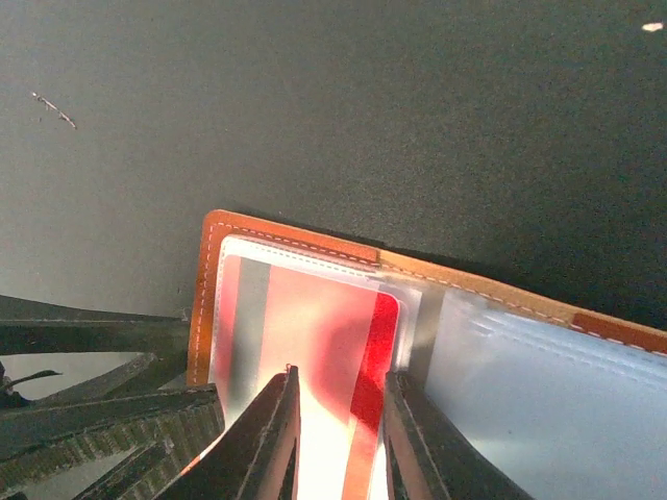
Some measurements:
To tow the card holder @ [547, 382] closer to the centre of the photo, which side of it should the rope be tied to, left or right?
Left.
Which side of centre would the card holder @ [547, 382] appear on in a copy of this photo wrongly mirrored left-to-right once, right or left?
Left.
